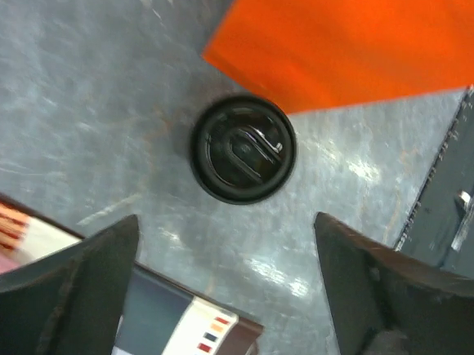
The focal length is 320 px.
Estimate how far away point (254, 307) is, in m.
0.356
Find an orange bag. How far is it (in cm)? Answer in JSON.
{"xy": [308, 46], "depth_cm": 19.3}
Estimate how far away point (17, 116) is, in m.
0.320
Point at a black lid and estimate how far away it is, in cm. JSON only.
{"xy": [243, 139], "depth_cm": 24.2}
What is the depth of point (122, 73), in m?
0.330
